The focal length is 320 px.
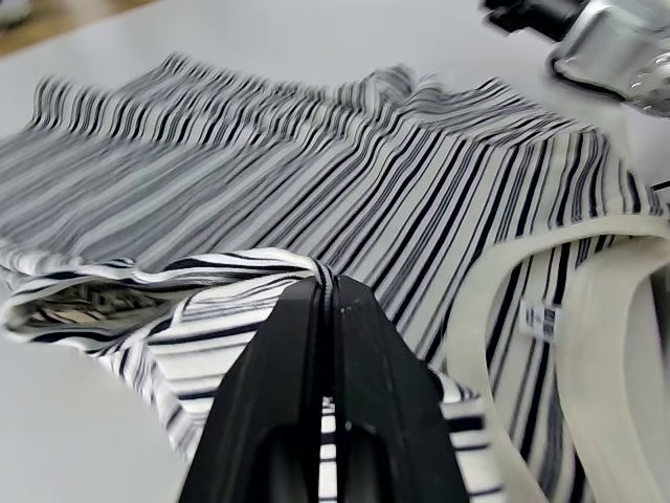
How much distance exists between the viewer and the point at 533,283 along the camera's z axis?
7.05 inches

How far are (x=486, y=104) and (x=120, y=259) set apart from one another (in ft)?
1.134

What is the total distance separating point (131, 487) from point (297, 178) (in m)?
0.210

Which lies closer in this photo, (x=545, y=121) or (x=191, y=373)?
(x=191, y=373)

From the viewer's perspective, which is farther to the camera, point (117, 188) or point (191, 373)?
point (117, 188)

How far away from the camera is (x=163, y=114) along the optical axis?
0.299 meters

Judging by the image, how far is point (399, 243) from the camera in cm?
20.9

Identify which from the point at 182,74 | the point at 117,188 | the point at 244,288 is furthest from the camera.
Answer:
the point at 182,74

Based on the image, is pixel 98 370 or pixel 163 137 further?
pixel 163 137

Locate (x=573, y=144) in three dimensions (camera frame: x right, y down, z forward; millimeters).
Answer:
(200, -105, 268)

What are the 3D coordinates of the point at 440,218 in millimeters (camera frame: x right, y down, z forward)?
(73, -36, 224)

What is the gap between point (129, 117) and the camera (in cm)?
29.4

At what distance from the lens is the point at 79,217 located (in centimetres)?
22.1

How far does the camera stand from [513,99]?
31.9cm

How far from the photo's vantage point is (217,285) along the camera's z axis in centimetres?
12.2

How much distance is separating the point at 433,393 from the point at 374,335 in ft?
0.052

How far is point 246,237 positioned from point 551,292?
0.186 meters

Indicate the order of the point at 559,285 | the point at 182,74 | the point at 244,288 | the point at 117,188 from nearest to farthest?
1. the point at 244,288
2. the point at 559,285
3. the point at 117,188
4. the point at 182,74

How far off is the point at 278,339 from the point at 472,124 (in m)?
0.310

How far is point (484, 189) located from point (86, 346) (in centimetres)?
26.4

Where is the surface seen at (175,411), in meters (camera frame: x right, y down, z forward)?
(-0.065, 0.057, 0.127)

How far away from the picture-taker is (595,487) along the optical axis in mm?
120

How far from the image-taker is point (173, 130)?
0.945 feet
